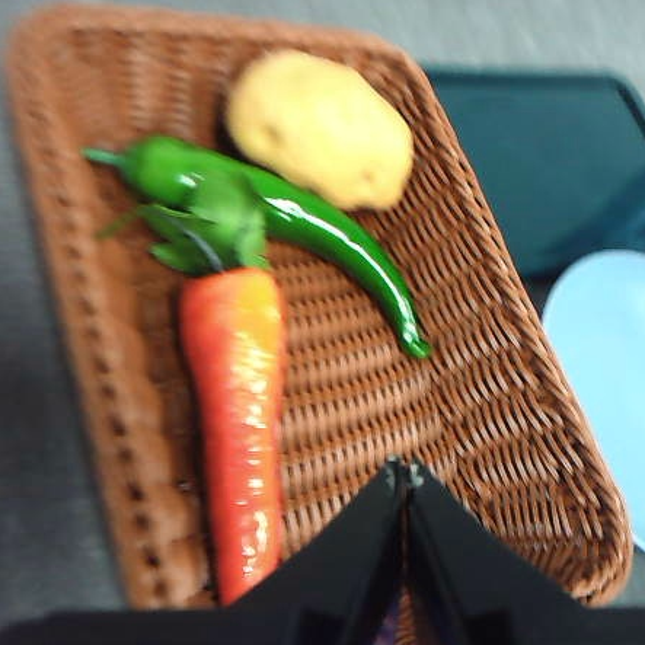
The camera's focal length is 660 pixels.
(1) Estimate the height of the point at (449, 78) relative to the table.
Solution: 0.0 cm
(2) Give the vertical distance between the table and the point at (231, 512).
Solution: 3.9 cm
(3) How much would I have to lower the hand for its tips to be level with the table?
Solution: 16.4 cm
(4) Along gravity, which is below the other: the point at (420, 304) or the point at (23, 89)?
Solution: the point at (420, 304)
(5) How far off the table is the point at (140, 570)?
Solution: 6.4 cm
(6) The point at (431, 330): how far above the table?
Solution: 2.2 cm
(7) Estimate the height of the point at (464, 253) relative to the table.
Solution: 4.9 cm
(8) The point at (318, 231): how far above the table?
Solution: 3.5 cm
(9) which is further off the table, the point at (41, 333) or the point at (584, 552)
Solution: the point at (584, 552)
